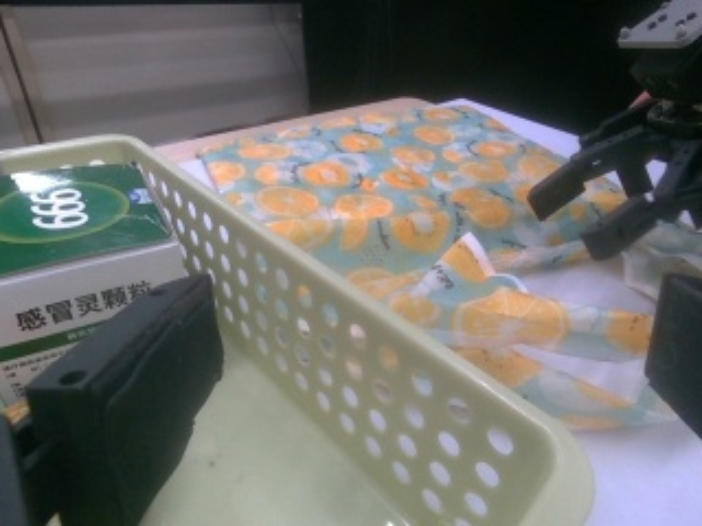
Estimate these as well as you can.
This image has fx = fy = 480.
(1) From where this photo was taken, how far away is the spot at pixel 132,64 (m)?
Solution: approx. 1.451m
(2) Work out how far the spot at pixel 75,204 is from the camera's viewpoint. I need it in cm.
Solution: approx. 21.7cm
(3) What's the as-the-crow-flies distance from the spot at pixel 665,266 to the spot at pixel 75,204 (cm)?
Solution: approx. 36.6cm
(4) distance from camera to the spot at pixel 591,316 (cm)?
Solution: approx. 25.9cm
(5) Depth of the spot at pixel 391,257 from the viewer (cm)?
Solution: approx. 33.8cm
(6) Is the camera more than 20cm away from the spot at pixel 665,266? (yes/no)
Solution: yes
